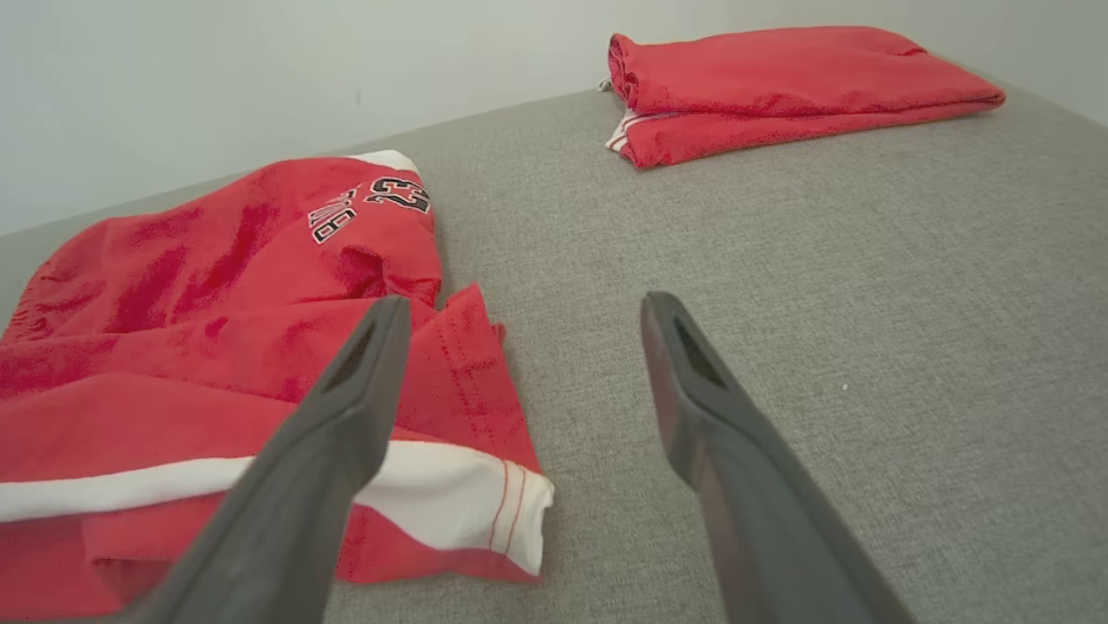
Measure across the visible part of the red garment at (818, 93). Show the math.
Actual size ~ 21.2 cm
Edges: (623, 101), (998, 87)
Size in the image = sqrt((998 - 623)**2 + (101 - 87)**2) = 375 px
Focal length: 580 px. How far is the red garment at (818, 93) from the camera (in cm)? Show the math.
Distance from the camera = focal length * actual size / size in the image = 580 * 21.2 / 375 = 32.8 cm
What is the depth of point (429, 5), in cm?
58.7
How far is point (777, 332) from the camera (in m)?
0.225
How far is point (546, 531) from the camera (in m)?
0.184
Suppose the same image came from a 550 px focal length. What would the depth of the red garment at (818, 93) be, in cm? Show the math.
Distance from the camera = focal length * actual size / size in the image = 550 * 21.2 / 375 = 31.1 cm
